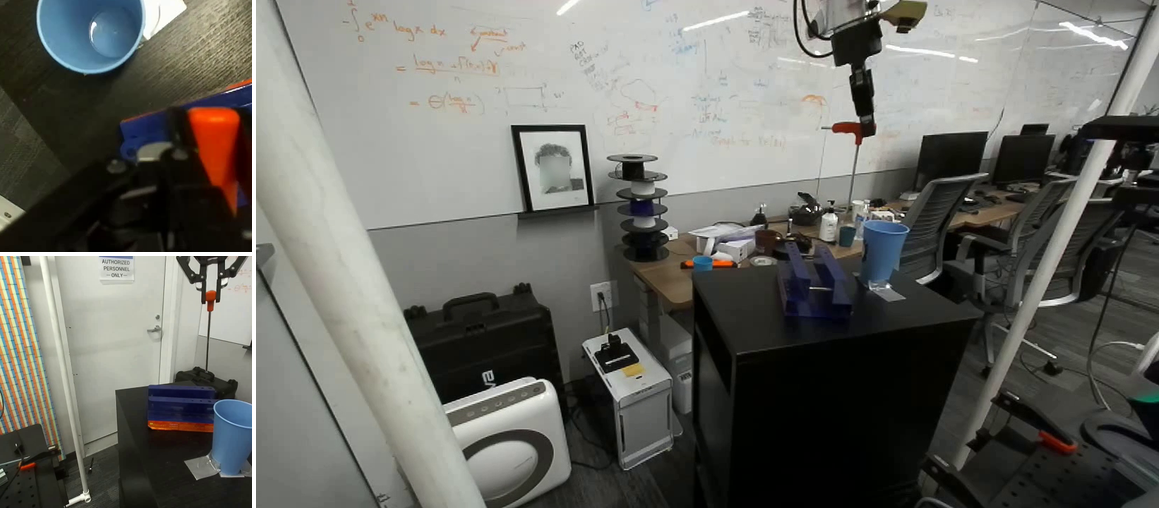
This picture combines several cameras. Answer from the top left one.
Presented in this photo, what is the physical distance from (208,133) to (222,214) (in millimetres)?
66

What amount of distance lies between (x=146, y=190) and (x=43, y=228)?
35mm

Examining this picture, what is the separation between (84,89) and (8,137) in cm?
119.5

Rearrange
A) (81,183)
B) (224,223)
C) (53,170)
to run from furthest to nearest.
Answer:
(53,170) → (81,183) → (224,223)

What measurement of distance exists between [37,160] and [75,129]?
44.82 inches

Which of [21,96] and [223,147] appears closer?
[223,147]

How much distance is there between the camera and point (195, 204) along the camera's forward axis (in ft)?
0.312

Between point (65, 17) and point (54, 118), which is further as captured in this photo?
point (54, 118)

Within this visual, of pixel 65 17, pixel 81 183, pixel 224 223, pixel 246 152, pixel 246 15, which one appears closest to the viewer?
pixel 224 223

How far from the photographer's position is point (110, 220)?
118 mm

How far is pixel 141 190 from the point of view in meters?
0.118

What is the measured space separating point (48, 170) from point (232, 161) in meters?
1.523

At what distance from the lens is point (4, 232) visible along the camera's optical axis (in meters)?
0.093

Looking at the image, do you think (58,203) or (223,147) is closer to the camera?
(58,203)

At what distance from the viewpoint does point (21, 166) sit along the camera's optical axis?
5.423 ft

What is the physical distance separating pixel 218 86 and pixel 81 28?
175mm

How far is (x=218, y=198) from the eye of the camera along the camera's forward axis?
0.098 metres

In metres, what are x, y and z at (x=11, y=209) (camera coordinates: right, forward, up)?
(-0.420, 1.579, -0.309)

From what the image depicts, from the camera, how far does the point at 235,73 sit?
1.635ft

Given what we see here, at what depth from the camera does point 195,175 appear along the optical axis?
0.115 m

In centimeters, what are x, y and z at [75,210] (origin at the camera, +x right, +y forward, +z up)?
(-1.2, 10.0, -2.0)

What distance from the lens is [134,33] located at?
1.586ft

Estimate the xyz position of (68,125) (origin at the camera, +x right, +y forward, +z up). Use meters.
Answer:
(-0.074, 0.543, 0.001)
